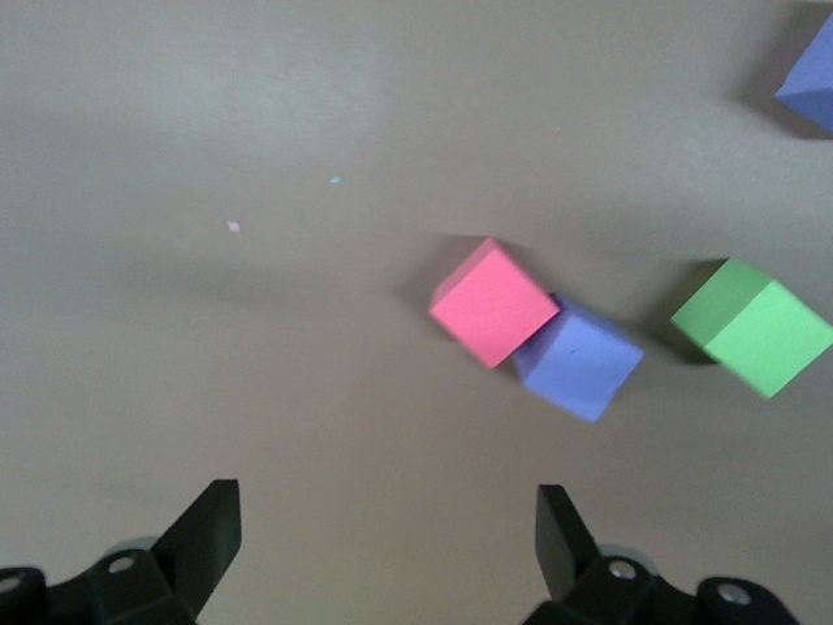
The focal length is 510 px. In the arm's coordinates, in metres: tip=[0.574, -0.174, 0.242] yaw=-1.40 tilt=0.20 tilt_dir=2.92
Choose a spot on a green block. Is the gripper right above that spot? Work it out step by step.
Green block: at (754, 327)
Where the gripper would land: (431, 312)
Offset right in the image ≈ 0.213 m
Offset up in the image ≈ 0.005 m (measured parallel to the ground, though from here the point appears below the landing spot)
Image right, in the arm's axes = (cos(yaw), sin(yaw)) = (cos(-1.40), sin(-1.40)) = (0.170, -0.985)
Image up, in the arm's axes = (-sin(yaw), cos(yaw)) = (0.985, 0.170)
Move = offset right · image right + offset up · image up = 0.213 · (0.170, -0.985) + 0.005 · (0.985, 0.170) = (0.041, -0.209) m
New position = tip + move = (0.574, -0.174) + (0.041, -0.209) = (0.615, -0.383) m
Length of the move = √(0.041² + (-0.209)²) = 0.213 m
Lined up (within 0.02 m)? 0.213 ≥ 0.02, so no
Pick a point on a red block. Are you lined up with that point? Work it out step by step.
Red block: at (493, 300)
Where the gripper would land: (431, 312)
Offset right in the image ≈ 0.045 m
Offset up in the image ≈ 0.025 m
Image right, in the arm's axes = (cos(yaw), sin(yaw)) = (cos(-1.40), sin(-1.40)) = (0.170, -0.985)
Image up, in the arm's axes = (-sin(yaw), cos(yaw)) = (0.985, 0.170)
Move = offset right · image right + offset up · image up = 0.045 · (0.170, -0.985) + 0.025 · (0.985, 0.170) = (0.032, -0.040) m
New position = tip + move = (0.574, -0.174) + (0.032, -0.040) = (0.606, -0.214) m
Length of the move = √(0.032² + (-0.040)²) = 0.051 m
Lined up (within 0.02 m)? 0.051 ≥ 0.02, so no
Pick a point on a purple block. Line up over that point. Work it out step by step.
Purple block: at (575, 358)
Where the gripper would land: (431, 312)
Offset right in the image ≈ 0.099 m
Offset up in the image ≈ -0.015 m
Image right, in the arm's axes = (cos(yaw), sin(yaw)) = (cos(-1.40), sin(-1.40)) = (0.170, -0.985)
Image up, in the arm's axes = (-sin(yaw), cos(yaw)) = (0.985, 0.170)
Move = offset right · image right + offset up · image up = 0.099 · (0.170, -0.985) + (-0.015) · (0.985, 0.170) = (0.002, -0.100) m
New position = tip + move = (0.574, -0.174) + (0.002, -0.100) = (0.576, -0.274) m
Length of the move = √(0.002² + (-0.100)²) = 0.100 m
Already lined up (within 0.02 m)? 0.100 ≥ 0.02, so no
